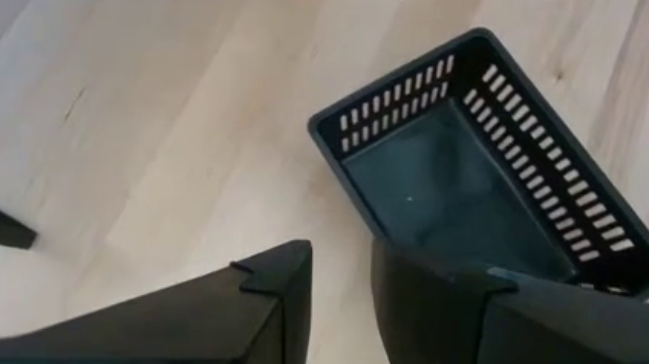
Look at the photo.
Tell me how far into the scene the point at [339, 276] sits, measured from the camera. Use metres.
About 0.291 metres.

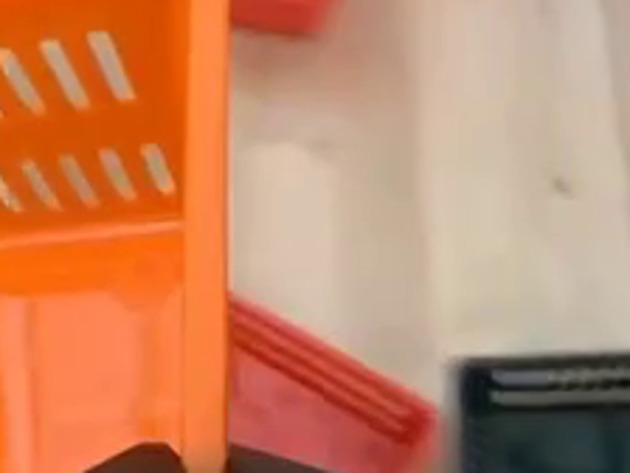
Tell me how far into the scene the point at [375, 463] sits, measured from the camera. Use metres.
About 0.458 metres.

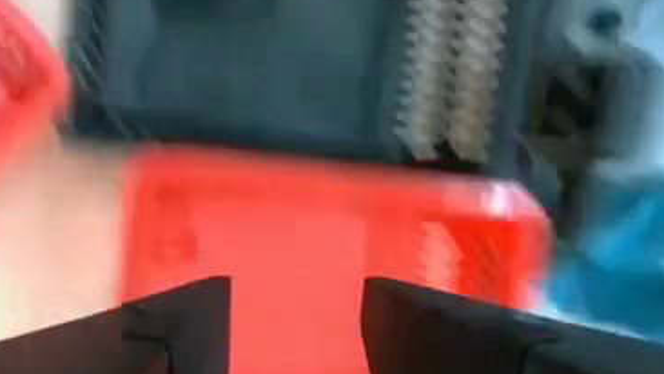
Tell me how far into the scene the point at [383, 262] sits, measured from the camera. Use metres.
About 0.267 metres.

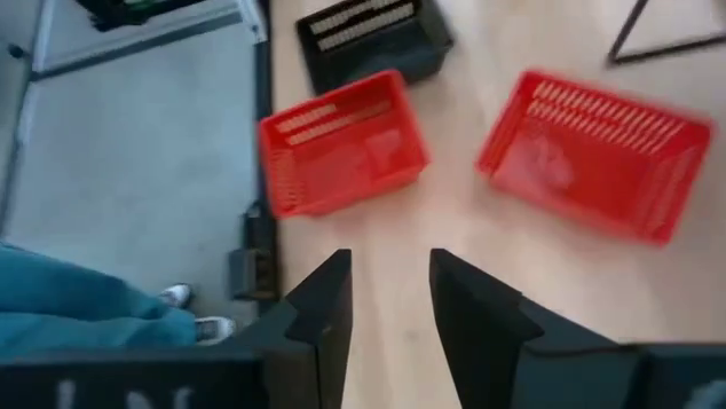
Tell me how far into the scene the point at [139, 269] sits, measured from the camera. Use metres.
About 1.385 metres.

